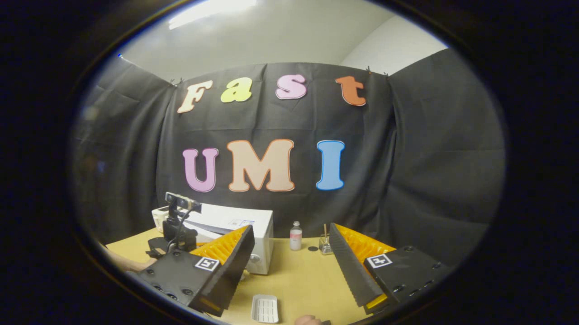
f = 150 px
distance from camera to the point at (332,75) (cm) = 79.0
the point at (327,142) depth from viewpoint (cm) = 78.0
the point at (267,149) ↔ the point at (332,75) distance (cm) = 73.5
